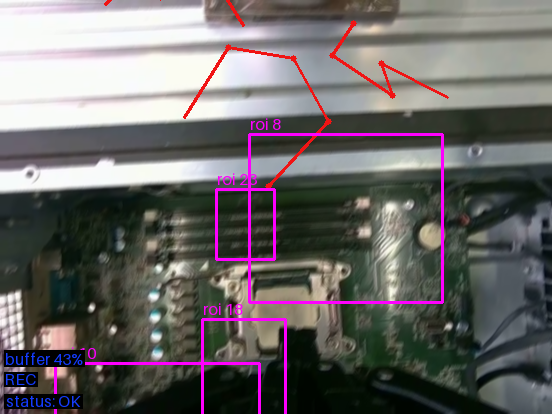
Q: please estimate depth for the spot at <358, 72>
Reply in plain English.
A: 285 mm or so.
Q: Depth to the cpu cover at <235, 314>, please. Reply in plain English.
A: About 247 mm from the camera.
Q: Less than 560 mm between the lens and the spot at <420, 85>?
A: yes
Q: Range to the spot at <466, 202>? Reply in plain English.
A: Maybe 276 mm.
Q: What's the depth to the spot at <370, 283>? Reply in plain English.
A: I'd say 256 mm.
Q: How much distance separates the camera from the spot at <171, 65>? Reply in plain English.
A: 279 mm, roughly.
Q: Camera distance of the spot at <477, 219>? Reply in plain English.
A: Roughly 267 mm.
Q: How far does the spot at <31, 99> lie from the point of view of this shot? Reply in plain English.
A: The camera is 273 mm from the spot at <31, 99>.
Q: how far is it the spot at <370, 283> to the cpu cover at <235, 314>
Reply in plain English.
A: Somewhere around 102 mm.
